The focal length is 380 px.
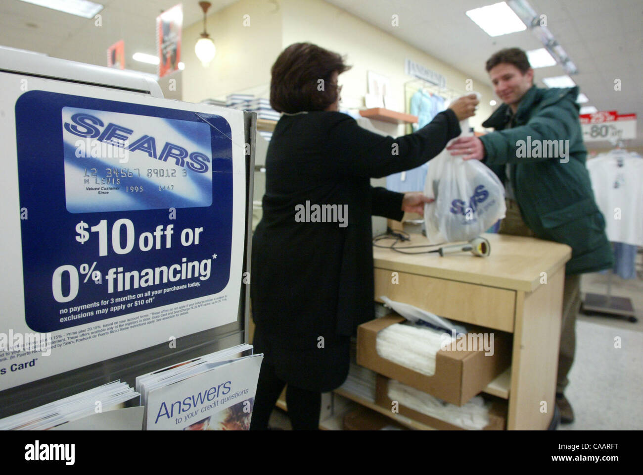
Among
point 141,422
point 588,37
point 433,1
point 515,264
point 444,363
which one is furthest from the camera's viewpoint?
point 588,37

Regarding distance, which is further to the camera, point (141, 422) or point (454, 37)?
point (454, 37)

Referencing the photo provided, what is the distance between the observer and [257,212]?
6.59 feet

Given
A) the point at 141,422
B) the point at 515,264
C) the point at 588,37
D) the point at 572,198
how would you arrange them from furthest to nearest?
the point at 588,37
the point at 572,198
the point at 515,264
the point at 141,422

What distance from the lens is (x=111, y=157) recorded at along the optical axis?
36 cm

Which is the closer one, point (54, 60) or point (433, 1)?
point (54, 60)

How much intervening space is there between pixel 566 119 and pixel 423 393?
1241 millimetres

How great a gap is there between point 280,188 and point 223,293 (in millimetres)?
764

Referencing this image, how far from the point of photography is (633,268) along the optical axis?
149 inches

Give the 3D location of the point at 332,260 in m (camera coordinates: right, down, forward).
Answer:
(0.03, 0.07, 1.17)

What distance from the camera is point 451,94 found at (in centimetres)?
572

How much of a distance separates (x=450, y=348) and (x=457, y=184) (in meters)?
0.59

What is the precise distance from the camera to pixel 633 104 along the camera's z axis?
7.95 m

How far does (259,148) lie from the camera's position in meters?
2.08

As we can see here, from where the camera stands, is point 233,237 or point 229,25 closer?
point 233,237

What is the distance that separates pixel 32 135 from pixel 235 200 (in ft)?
0.65

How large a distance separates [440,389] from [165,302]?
33.5 inches

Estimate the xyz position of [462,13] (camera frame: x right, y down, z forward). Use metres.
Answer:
(1.38, -2.20, 3.77)

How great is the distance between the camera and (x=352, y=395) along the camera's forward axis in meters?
1.46

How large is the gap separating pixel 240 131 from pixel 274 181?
76cm

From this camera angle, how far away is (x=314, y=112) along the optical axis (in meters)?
1.15

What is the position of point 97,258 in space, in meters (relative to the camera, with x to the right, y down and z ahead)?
(-0.21, 0.02, 0.36)

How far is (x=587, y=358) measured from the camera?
2.66 meters
